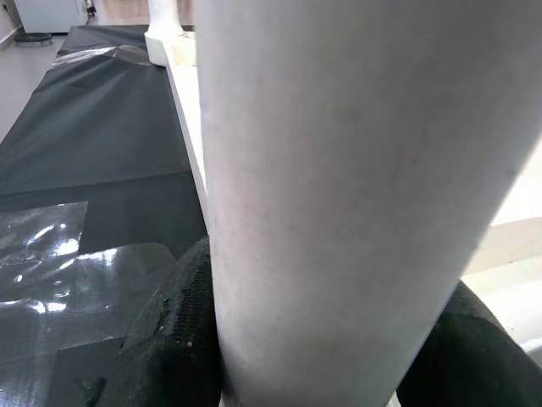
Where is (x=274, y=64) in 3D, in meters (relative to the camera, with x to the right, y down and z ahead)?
(0.000, -0.017, 0.041)

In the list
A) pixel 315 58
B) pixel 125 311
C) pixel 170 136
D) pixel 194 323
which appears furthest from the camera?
pixel 170 136

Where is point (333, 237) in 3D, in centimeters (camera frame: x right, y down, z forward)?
(0.8, 0.5, 4.9)

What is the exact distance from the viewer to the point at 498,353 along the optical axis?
58 mm

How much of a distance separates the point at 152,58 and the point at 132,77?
0.062m

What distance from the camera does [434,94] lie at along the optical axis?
0.039 metres

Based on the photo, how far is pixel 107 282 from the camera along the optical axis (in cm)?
21.7

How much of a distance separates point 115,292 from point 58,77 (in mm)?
393

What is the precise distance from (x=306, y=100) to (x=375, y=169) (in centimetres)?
1.2

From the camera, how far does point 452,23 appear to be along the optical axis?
36 mm

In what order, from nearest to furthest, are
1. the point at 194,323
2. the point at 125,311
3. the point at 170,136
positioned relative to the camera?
the point at 194,323
the point at 125,311
the point at 170,136

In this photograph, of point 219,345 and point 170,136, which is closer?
point 219,345

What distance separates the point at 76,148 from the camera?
0.340m

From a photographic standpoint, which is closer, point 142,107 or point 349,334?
point 349,334

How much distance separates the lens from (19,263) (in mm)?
222

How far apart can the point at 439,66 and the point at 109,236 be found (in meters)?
0.255

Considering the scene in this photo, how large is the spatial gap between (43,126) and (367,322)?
41.9 cm

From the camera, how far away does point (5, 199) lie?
0.271m

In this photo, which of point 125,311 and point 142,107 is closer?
point 125,311

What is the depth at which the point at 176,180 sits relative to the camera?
1.006ft

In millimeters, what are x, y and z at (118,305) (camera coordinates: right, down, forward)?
(-92, 61, 204)

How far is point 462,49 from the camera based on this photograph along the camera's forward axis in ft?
0.122
